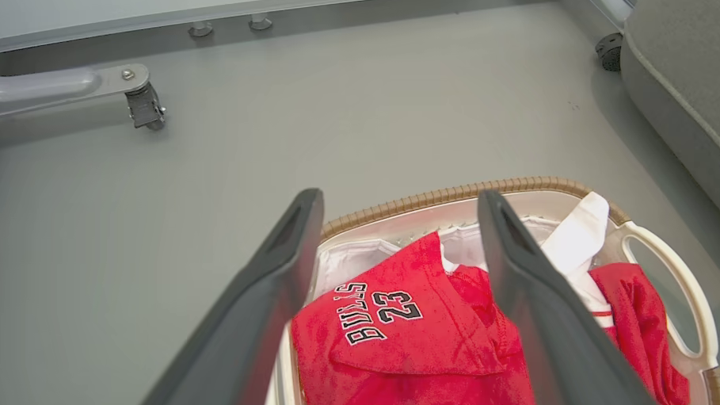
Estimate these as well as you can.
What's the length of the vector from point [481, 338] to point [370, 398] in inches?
about 3.4in
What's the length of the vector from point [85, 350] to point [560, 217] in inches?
about 19.2in
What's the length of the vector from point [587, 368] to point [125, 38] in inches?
about 30.6in
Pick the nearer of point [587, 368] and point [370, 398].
point [587, 368]
